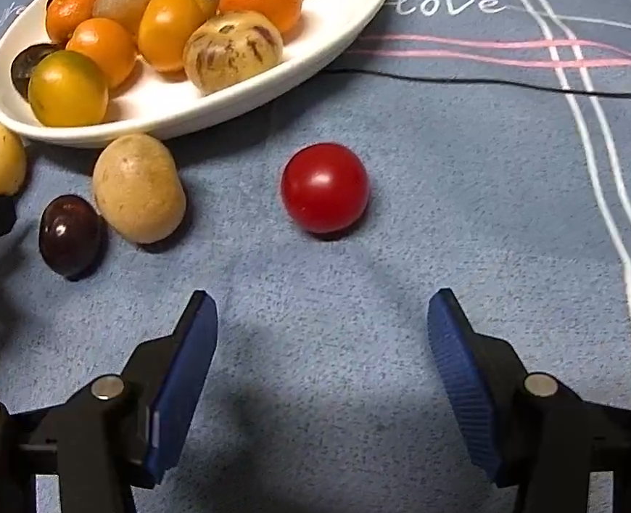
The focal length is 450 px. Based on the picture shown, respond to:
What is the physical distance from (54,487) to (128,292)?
0.08m

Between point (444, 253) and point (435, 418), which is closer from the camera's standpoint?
point (435, 418)

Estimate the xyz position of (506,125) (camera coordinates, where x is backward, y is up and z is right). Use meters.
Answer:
(-0.176, 0.055, 0.084)

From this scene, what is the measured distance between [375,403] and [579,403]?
0.07 m

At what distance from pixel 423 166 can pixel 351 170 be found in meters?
0.04

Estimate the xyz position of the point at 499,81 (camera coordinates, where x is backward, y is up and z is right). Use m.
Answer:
(-0.188, 0.081, 0.088)

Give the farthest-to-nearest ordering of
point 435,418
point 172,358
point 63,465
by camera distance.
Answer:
point 435,418 > point 172,358 > point 63,465

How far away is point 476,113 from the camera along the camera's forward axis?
183 millimetres

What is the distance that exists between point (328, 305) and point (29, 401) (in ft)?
0.39

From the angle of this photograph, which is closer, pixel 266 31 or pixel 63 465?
pixel 63 465

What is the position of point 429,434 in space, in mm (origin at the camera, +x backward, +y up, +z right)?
(-122, -54, 33)

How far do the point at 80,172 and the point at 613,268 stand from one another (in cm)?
23.0

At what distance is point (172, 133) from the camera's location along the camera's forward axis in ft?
0.56

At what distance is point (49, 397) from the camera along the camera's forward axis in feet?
0.45

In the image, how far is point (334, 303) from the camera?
0.15 metres

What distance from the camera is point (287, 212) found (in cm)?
16.8

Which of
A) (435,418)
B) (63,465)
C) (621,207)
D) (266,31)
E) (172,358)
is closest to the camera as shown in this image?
(63,465)

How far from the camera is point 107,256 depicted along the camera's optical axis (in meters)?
0.17

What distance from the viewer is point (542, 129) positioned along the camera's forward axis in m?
0.17

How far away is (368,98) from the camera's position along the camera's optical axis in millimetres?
192

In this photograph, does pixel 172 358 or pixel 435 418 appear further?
pixel 435 418

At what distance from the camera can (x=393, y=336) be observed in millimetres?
139

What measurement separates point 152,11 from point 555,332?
0.22 metres
